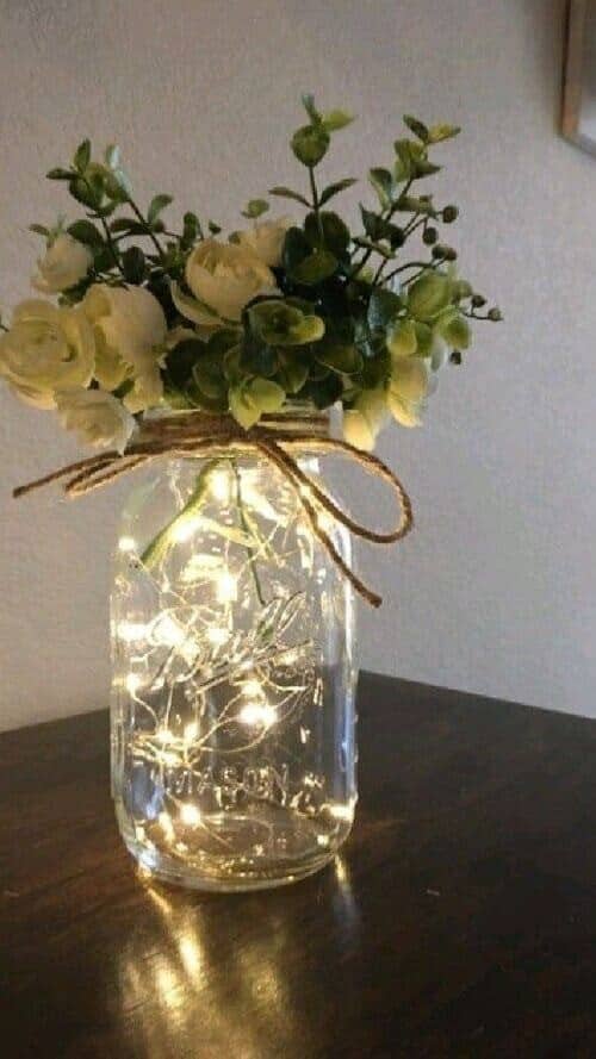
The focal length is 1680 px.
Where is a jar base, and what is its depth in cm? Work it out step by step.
Position in the image: (238, 859)
Endpoints: (134, 857), (336, 852)
Span in pixels = √((336 − 134)² + (857 − 852)²) = 202 px
Physical span ≈ 7.5 cm
Distance from the camera = focal length × physical span / span in pixels = 1680 × 7.5 / 202 = 62.4 cm
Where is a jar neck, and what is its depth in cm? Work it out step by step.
Position in the image: (217, 423)
Endpoints: (141, 425), (329, 418)
Span in pixels = √((329 − 141)² + (425 − 418)²) = 188 px
Physical span ≈ 6.7 cm
Distance from the camera = focal length × physical span / span in pixels = 1680 × 6.7 / 188 = 59.9 cm
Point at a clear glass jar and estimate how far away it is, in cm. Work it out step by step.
Position in the image: (229, 679)
Endpoints: (222, 450), (243, 886)
Span in pixels = √((243 − 222)² + (886 − 450)²) = 437 px
Physical span ≈ 16.7 cm
Distance from the camera = focal length × physical span / span in pixels = 1680 × 16.7 / 437 = 64.2 cm
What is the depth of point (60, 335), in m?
0.566
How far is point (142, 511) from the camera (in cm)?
63.7
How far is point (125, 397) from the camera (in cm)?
58.4
